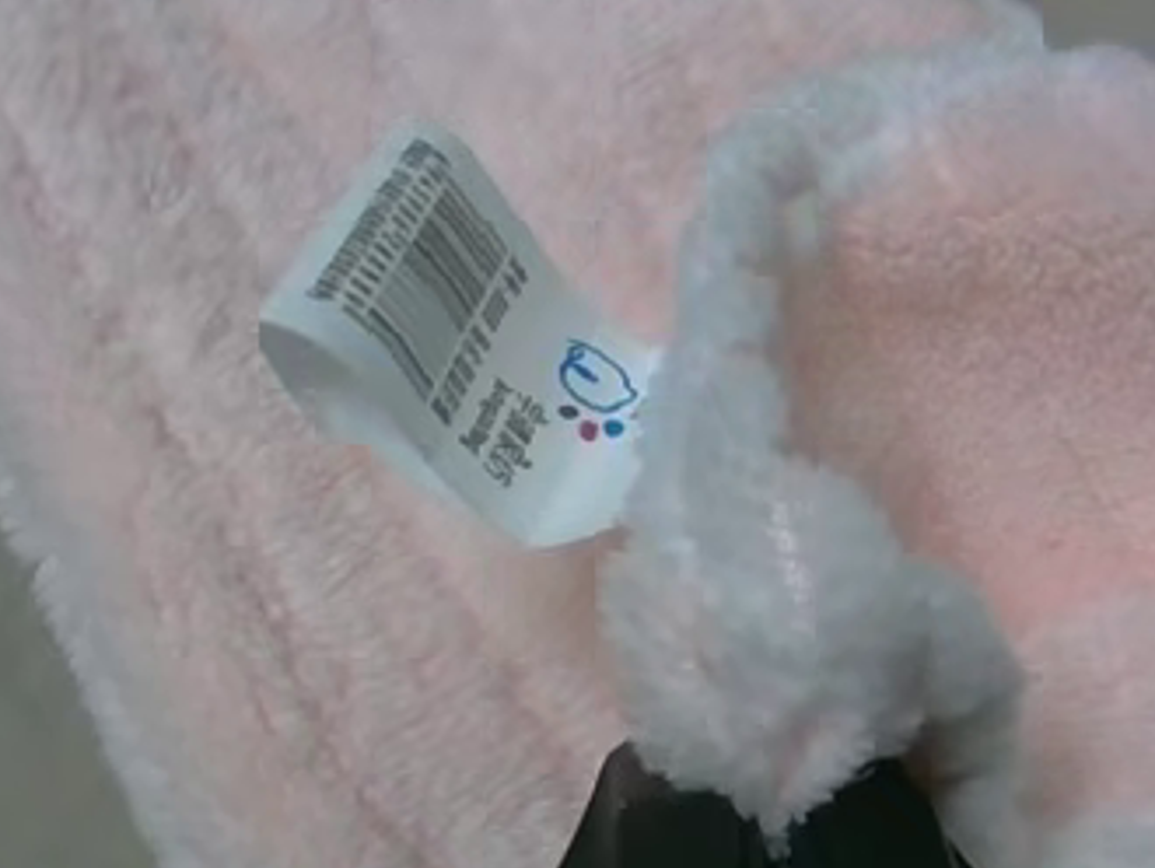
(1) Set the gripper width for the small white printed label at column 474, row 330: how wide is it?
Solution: 2.7 cm.
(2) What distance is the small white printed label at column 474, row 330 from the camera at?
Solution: 9.6 cm.
